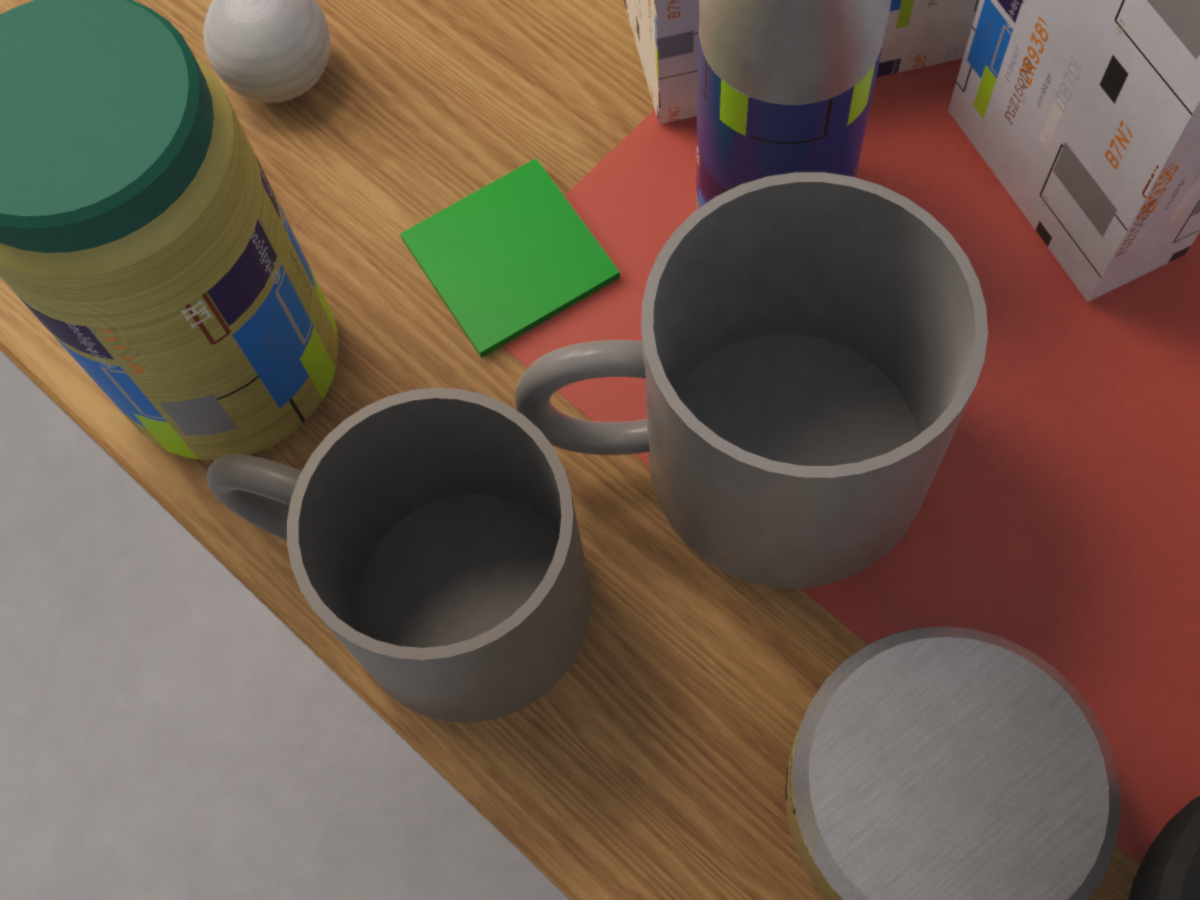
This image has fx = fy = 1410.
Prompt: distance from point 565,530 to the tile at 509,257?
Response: 14.3 cm

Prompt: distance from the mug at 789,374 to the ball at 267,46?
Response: 20.5 cm

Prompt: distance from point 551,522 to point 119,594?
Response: 90.7 cm

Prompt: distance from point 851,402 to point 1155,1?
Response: 14.5 cm

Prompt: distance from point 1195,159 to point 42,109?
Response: 30.2 cm

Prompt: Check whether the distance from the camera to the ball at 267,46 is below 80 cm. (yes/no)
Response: Yes

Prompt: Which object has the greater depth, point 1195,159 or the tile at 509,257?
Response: The tile at 509,257

